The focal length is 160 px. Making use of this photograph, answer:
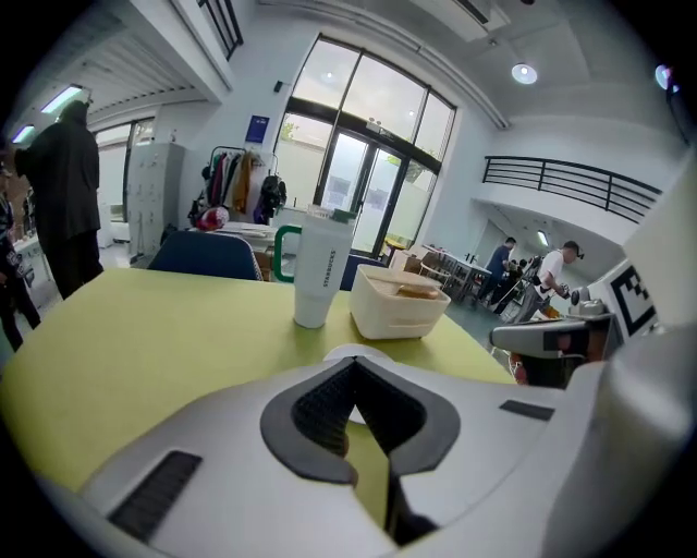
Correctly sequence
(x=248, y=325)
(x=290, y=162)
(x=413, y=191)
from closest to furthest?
1. (x=248, y=325)
2. (x=290, y=162)
3. (x=413, y=191)

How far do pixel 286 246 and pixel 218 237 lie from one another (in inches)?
94.10

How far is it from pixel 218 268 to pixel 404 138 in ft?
13.509

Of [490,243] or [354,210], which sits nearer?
[354,210]

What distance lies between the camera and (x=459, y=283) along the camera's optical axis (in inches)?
120.02

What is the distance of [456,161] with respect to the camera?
3058 millimetres

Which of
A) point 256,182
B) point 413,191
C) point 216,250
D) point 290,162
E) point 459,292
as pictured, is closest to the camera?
point 216,250

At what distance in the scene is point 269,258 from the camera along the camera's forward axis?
1.753m

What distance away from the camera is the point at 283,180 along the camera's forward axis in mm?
2636

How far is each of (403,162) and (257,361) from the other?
13.176 ft

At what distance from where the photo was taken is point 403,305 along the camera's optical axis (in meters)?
0.302

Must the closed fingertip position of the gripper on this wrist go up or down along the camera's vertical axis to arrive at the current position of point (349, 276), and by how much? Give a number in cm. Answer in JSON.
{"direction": "up", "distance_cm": 5.6}

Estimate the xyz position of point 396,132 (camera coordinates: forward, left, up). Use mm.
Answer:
(2753, -961, 3048)

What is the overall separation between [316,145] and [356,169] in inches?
35.32

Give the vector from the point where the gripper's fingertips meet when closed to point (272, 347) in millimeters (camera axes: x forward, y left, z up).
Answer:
(159, 150, -73)

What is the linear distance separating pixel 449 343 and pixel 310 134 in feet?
11.769

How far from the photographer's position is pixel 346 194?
122.27 inches

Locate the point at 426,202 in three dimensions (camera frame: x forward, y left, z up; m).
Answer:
(3.642, -1.838, 1.836)

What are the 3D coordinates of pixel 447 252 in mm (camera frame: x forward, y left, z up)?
(3450, -2189, 566)

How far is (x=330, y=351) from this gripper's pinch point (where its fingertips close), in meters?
0.215

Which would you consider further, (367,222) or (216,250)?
(367,222)

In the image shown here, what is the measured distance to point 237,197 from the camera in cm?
189.0

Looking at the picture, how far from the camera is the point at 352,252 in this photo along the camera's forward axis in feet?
11.986

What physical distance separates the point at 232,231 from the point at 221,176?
1002mm

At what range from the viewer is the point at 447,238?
3.878 meters

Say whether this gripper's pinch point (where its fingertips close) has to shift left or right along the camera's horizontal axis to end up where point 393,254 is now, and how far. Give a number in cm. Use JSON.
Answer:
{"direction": "right", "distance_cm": 89.1}
